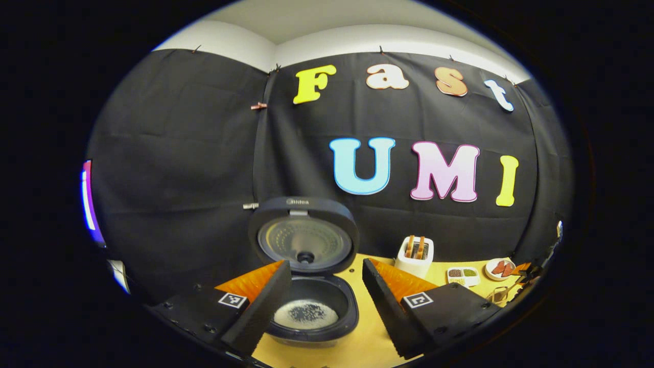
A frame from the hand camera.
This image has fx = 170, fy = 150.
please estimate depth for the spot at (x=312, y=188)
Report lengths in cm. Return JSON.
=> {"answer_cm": 87.6}
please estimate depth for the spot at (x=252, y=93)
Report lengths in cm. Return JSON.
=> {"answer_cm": 88.2}
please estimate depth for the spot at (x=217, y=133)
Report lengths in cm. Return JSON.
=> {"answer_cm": 71.9}
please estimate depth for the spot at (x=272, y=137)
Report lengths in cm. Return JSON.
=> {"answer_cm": 96.9}
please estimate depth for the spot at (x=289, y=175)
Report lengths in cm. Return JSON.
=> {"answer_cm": 92.3}
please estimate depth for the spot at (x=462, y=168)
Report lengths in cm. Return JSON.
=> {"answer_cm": 56.1}
